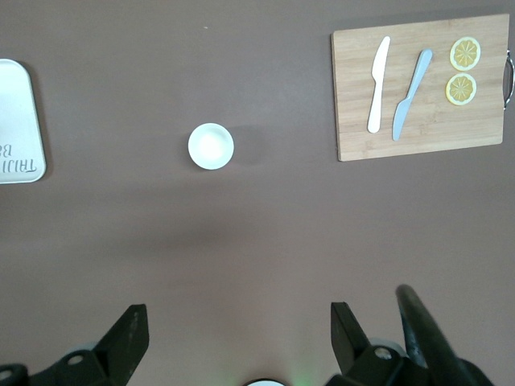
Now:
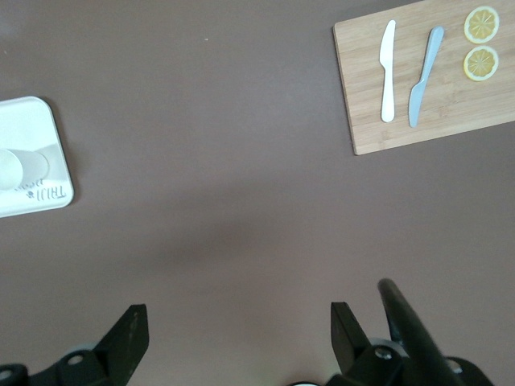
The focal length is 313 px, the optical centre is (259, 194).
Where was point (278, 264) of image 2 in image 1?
[252, 261]
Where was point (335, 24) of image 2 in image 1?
[334, 32]
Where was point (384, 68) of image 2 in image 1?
[375, 81]
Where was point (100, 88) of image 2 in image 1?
[87, 62]
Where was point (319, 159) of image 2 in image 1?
[304, 161]
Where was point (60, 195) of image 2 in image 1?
[30, 169]
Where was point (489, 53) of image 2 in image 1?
[469, 81]
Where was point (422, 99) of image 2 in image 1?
[406, 115]
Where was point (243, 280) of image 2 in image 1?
[216, 274]
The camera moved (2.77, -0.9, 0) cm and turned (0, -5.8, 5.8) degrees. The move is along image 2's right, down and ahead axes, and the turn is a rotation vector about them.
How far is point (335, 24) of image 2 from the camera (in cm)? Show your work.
In image 1: (334, 32)
Lens distortion: small
With the camera's turn undone = (334, 32) rotated by (0, 5.8, -5.8) degrees = (351, 19)
Parallax in x = 351 - 335 = 16 px
Pixels from centre = 351 - 259 = 92 px
Depth = (focal length · move right - pixels from centre · move ahead) / parallax = (313 · 2.77 - 92 · 0) / 16 = (867.01 - 0) / 16 = 867.01 / 16 = 54.2 cm
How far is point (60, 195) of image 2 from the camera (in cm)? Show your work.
In image 1: (30, 169)
Lens distortion: small
With the camera's turn undone = (30, 169) rotated by (0, 5.8, -5.8) degrees = (74, 191)
Parallax in x = 74 - 60 = 14 px
Pixels from centre = 74 - 259 = -185 px
Depth = (focal length · move right - pixels from centre · move ahead) / parallax = (313 · 2.77 - (-185) · 0) / 14 = (867.01 - 0) / 14 = 867.01 / 14 = 61.9 cm
